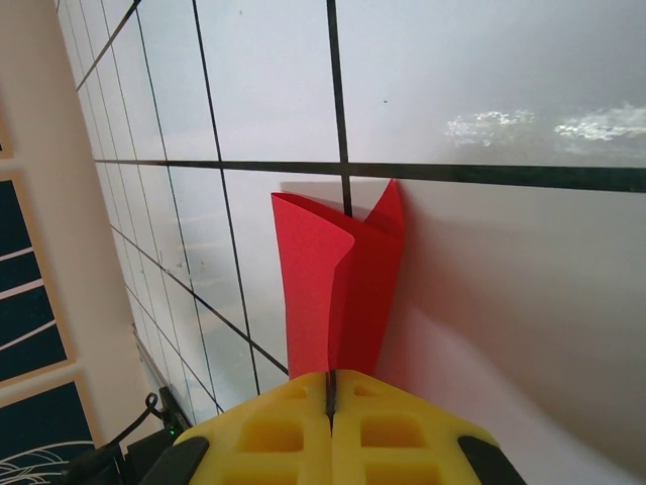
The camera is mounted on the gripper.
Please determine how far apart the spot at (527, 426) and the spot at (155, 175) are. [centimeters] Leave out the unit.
30.2
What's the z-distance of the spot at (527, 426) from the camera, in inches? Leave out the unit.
3.6
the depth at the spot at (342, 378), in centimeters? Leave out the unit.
8.5
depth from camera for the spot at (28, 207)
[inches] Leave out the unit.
23.6
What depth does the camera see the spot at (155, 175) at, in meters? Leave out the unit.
0.314
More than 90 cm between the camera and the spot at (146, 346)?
no
